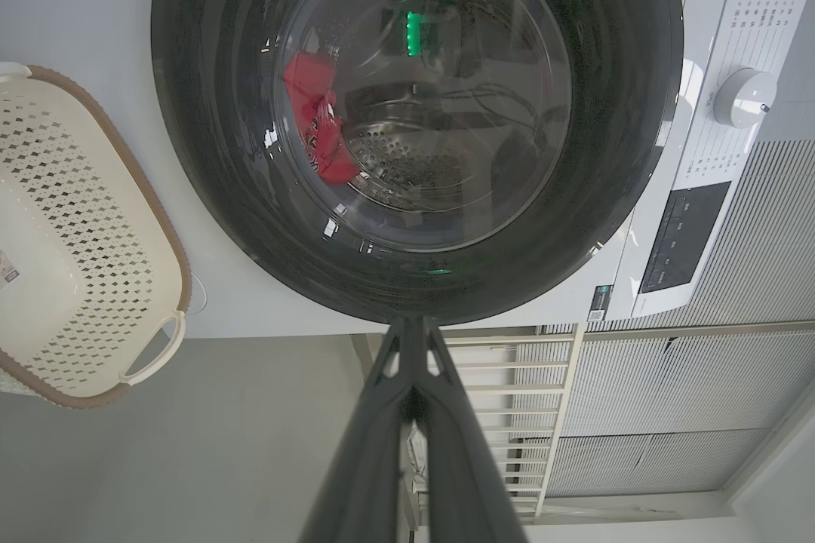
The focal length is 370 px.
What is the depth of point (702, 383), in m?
2.154
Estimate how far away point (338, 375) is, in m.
1.519
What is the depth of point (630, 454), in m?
2.695
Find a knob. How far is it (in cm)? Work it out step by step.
Position in the image: (744, 96)
Opposite edges: (736, 127), (752, 69)
Size in pixels = √((752 - 736)² + (127 - 69)²) = 60 px
Real size ≈ 5.5 cm
Distance = focal length × real size / size in pixels = 370 × 5.5 / 60 = 33.9 cm
